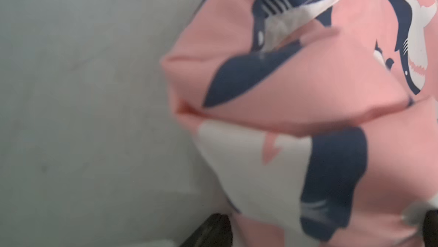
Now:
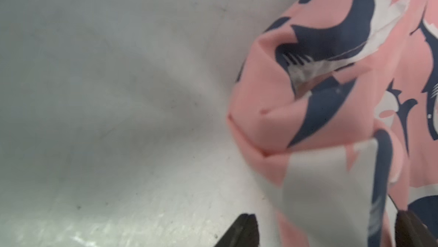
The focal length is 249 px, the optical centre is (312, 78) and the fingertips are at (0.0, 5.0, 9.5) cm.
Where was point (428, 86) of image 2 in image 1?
[399, 44]
